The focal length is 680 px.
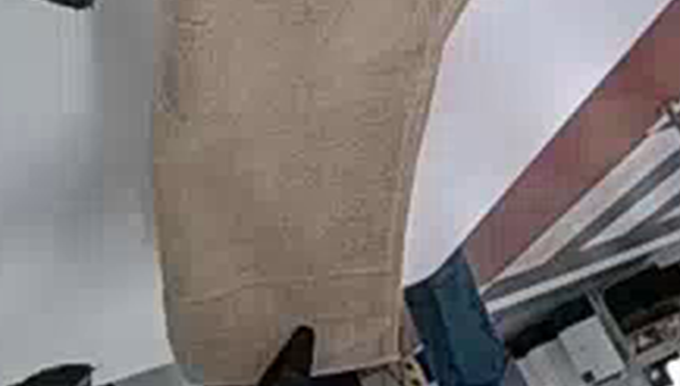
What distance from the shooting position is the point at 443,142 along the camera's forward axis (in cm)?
57.4

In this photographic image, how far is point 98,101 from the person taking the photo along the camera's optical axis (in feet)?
1.200

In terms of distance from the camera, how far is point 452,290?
8.417ft

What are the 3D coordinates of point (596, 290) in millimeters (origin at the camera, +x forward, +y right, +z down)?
(8947, 3444, 1299)

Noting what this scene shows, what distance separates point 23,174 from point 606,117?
319.2 cm

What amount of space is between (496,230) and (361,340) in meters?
3.890

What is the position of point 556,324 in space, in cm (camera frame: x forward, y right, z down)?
(916.2, 295.9, 179.5)

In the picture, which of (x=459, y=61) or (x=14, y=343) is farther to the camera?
(x=14, y=343)

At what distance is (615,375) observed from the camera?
28.145 feet

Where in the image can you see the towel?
[299,95]

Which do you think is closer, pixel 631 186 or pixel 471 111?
pixel 471 111

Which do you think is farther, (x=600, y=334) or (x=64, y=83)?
(x=600, y=334)

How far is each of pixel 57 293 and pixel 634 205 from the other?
534.1 centimetres

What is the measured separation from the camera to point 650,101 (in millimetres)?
3245

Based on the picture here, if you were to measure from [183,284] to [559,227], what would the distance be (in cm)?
470.3

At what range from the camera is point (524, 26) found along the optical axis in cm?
45.5

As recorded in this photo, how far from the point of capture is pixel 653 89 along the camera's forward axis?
3122mm

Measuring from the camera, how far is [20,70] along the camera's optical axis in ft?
1.068
